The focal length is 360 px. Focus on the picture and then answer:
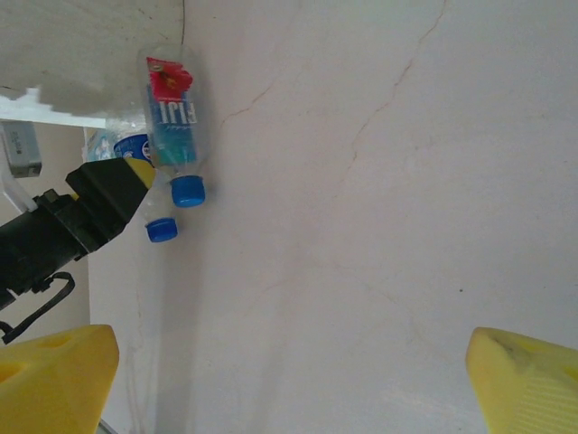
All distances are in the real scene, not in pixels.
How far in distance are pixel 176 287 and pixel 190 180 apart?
0.148 metres

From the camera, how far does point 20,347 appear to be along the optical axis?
0.077 meters

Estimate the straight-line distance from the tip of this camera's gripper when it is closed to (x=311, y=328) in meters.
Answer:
0.189

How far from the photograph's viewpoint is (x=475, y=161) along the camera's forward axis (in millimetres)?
194

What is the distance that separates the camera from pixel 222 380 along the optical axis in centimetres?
35.4

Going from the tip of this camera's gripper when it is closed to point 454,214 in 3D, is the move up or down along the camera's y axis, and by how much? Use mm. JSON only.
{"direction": "up", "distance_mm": 35}

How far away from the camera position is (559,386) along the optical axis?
0.064m

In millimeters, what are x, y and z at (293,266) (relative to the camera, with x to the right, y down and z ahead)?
(5, 40, 286)

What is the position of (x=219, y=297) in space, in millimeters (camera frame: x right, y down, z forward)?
(-68, 81, 356)

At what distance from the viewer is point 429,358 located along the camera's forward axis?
0.693 feet

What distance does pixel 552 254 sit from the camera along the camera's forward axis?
0.170 meters

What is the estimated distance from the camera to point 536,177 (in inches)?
6.88

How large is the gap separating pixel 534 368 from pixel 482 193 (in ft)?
0.463

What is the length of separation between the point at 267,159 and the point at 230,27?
0.469ft

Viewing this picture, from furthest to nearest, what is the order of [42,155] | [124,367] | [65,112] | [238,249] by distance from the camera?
1. [42,155]
2. [124,367]
3. [65,112]
4. [238,249]

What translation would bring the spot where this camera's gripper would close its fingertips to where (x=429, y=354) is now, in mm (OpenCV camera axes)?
(84, 49, 117)

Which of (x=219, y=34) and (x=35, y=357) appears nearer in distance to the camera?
(x=35, y=357)

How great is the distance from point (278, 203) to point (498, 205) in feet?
0.535

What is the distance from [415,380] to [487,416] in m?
0.143

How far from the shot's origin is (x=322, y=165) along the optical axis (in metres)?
0.266

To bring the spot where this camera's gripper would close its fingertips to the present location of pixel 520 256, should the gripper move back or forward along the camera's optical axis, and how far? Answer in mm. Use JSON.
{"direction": "forward", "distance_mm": 85}

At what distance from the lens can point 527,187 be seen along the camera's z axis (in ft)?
0.581

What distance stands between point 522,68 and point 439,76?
0.138 feet

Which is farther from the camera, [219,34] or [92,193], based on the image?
[219,34]

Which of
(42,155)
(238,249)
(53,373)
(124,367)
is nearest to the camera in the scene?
(53,373)

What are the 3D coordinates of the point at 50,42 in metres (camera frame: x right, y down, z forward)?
(-0.212, -0.155, 0.313)

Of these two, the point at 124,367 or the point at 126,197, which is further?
the point at 124,367
